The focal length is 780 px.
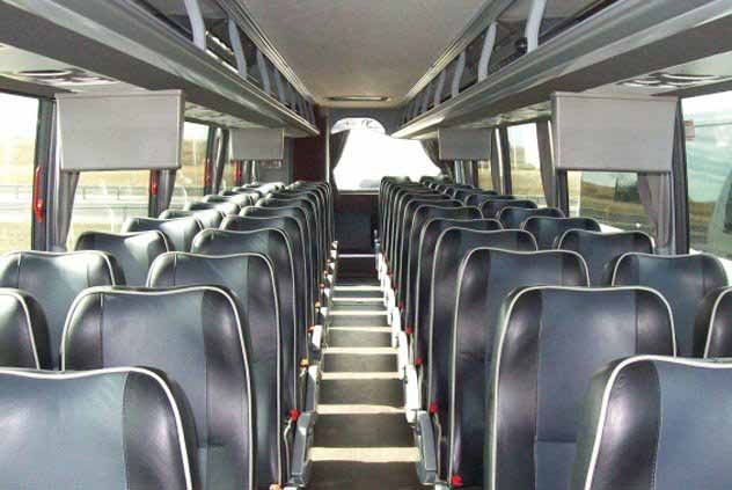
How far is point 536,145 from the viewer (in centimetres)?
932

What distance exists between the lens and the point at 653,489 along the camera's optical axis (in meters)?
1.39

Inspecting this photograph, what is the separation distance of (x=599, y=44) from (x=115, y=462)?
238 centimetres

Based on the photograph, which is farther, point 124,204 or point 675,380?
point 124,204

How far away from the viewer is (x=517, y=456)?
2.39 meters

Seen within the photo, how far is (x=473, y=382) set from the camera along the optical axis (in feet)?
10.5

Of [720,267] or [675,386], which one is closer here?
[675,386]

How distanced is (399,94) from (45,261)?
35.6ft

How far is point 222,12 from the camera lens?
5559mm

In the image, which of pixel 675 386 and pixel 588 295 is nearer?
pixel 675 386

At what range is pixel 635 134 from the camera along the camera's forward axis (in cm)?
434

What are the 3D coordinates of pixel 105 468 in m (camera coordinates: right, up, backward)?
(-0.47, -0.40, -1.41)

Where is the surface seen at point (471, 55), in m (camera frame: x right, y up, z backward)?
(1.10, 1.98, -8.13)

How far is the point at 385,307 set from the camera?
10703 millimetres

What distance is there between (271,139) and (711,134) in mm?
7254

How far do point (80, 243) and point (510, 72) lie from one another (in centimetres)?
263

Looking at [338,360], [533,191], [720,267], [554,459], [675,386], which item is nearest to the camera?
[675,386]

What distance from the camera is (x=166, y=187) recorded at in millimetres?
8352

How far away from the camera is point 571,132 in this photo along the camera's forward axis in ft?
13.9

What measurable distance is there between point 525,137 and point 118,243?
684cm

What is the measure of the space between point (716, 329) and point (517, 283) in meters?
1.00

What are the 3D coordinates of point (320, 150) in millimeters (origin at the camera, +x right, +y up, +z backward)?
(-1051, 2183, -17969)

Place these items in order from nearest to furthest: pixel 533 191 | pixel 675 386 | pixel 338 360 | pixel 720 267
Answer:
pixel 675 386, pixel 720 267, pixel 338 360, pixel 533 191
